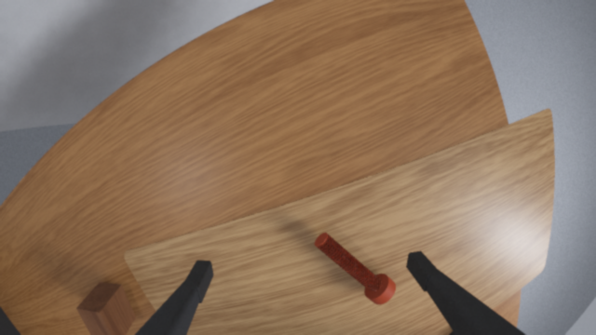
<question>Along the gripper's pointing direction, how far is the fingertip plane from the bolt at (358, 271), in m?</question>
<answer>0.089 m.</answer>
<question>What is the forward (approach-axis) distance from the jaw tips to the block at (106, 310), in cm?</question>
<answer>5.6 cm.</answer>
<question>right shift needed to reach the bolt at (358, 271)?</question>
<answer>Yes.</answer>
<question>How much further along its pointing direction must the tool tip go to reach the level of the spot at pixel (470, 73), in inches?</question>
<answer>4.8 in.</answer>
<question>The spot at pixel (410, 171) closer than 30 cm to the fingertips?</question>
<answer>Yes.</answer>
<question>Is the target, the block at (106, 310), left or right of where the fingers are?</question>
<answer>Left.</answer>
